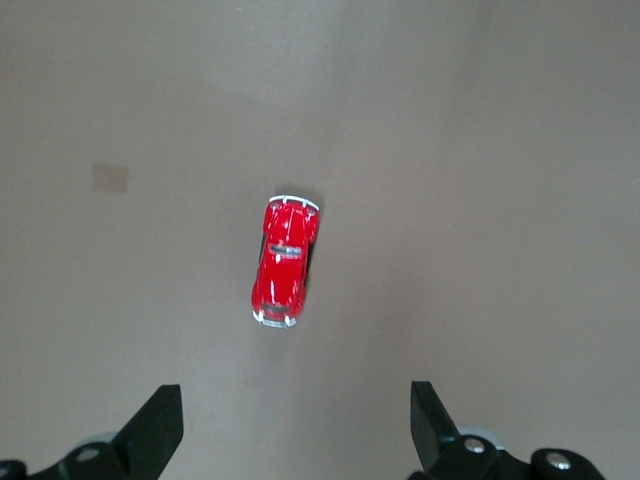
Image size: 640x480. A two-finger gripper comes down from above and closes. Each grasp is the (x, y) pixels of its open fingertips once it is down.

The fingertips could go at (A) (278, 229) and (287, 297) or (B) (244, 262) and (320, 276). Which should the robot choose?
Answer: B

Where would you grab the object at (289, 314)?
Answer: [[248, 258], [318, 270]]

